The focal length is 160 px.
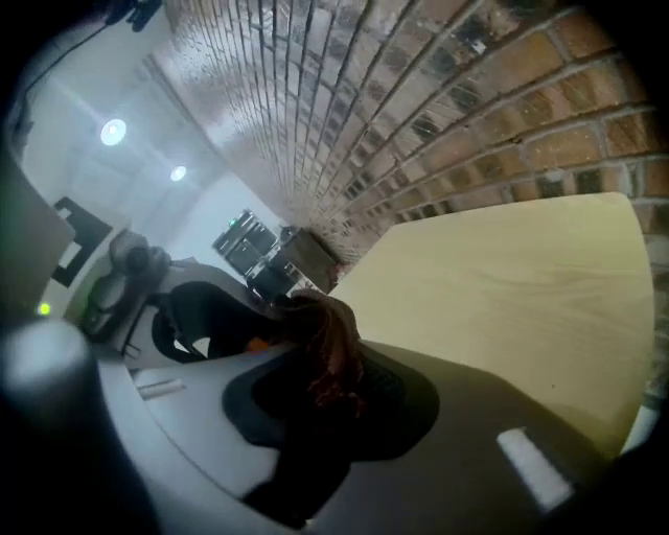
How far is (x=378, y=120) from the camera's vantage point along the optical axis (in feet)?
0.918

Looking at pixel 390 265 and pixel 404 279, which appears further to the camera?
pixel 390 265

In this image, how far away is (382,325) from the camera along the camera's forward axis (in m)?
0.255

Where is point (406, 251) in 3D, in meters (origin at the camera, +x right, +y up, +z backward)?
(0.179, 0.025, -0.376)

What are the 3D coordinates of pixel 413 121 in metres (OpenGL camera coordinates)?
(0.154, 0.273, -0.229)

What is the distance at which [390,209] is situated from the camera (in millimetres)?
527

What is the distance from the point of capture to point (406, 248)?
38.7cm

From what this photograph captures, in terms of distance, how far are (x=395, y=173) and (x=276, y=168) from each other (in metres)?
1.069

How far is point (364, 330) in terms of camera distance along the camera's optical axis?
27.6 cm

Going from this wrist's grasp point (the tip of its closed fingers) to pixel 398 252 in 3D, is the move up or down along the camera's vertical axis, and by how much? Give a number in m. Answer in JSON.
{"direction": "up", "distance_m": 0.077}

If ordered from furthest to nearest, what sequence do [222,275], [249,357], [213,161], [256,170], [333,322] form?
[213,161] → [256,170] → [222,275] → [333,322] → [249,357]

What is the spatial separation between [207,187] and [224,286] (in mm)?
6381

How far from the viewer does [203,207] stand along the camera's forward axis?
14.045ft

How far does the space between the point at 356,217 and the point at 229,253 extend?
5630 millimetres

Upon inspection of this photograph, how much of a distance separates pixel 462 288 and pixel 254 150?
159.6 cm

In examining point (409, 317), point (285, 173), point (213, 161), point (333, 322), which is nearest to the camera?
point (333, 322)

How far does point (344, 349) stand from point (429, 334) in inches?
6.38

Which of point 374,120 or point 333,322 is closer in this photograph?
point 333,322

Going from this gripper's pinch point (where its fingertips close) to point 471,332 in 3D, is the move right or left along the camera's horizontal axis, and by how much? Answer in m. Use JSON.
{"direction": "right", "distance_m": 0.160}

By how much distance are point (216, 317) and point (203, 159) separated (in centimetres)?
665.0

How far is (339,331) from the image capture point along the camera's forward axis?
0.268 feet

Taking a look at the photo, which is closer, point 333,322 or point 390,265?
point 333,322

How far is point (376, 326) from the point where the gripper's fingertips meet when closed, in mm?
185

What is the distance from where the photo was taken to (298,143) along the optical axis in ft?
1.943

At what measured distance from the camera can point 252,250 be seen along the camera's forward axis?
5145mm

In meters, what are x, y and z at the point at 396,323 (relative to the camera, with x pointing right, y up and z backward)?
(0.099, -0.100, -0.234)

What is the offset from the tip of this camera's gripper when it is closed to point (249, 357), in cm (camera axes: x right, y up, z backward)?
(-3.4, 0.7, 4.3)
